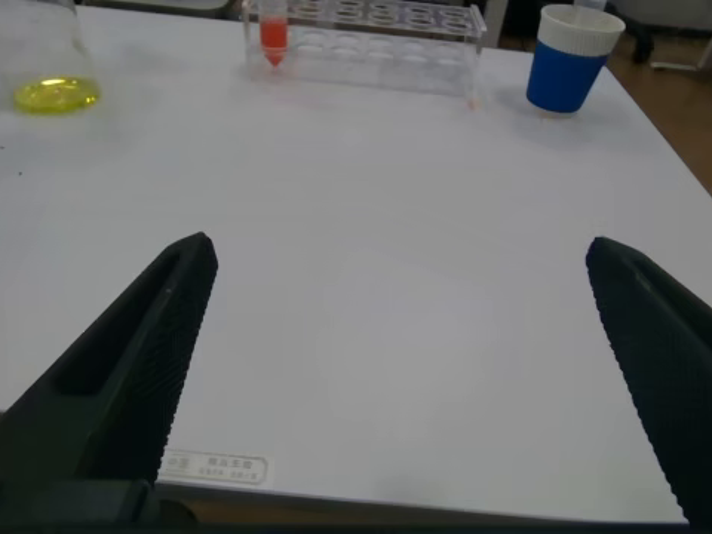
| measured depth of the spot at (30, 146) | 394 millimetres |
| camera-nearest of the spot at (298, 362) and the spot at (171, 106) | the spot at (298, 362) |
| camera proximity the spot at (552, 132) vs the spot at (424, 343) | the spot at (424, 343) |
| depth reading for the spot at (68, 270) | 299 millimetres |
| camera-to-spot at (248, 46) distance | 516 millimetres |
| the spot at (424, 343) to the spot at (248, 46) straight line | 398 millimetres |
